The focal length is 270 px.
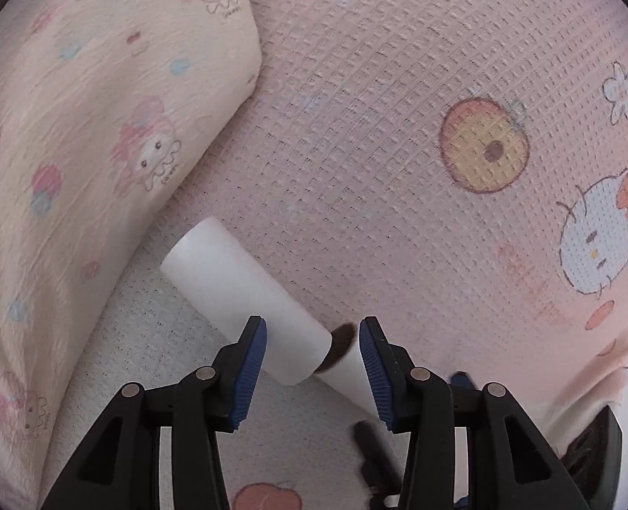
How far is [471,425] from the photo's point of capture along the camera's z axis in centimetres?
6.0

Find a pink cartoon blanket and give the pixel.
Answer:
(408, 185)

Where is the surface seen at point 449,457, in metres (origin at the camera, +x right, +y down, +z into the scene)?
(0.033, 0.050, 0.044)

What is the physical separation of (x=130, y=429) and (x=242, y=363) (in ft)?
0.152

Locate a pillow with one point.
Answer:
(86, 142)

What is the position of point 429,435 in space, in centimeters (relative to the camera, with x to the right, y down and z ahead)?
(2.9, 4.7, 5.1)

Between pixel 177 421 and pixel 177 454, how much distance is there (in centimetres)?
1.2

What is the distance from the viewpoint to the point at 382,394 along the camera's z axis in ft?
0.261

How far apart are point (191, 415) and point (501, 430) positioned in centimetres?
8.6

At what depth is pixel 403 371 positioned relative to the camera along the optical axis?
8.0 centimetres

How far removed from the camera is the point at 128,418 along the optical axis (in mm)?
51

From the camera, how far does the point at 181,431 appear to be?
5.0 cm

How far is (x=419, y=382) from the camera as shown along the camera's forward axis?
0.072 m

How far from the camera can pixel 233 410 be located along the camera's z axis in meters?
0.065

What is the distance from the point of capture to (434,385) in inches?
2.74
